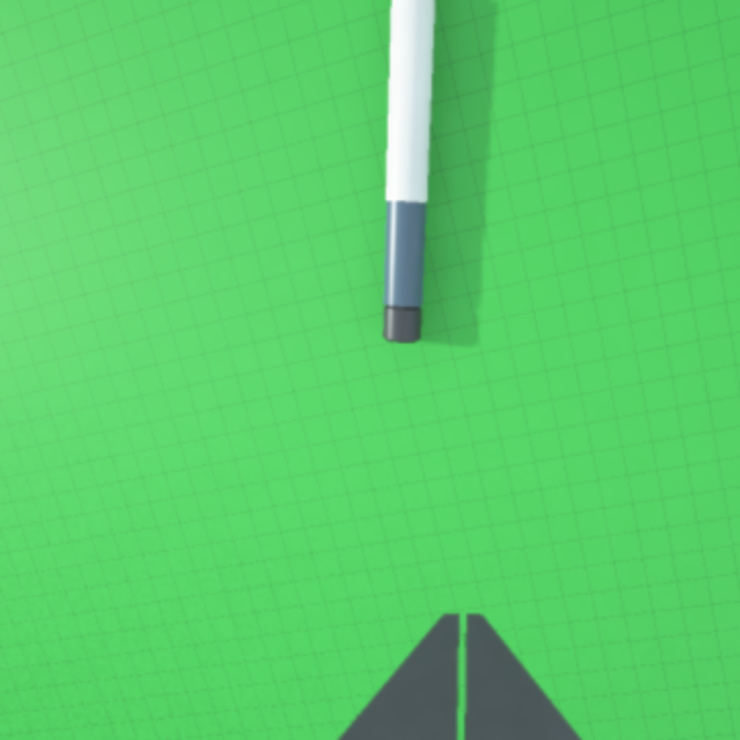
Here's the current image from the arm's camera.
> How far do the fingertips need to slide left or right to match up with the spot at (685, 225)? Round it.
right by 6 centimeters
> Question for the scene: gripper goes 20 centimeters ahead in its facing direction — is the pen at (407, 160) still beyond it?
no
> Is the gripper going to be short of the spot at (685, 225) even after moving 30 centimeters in the direction it points?
no
> is the pen at (407, 160) left of the jaws
yes
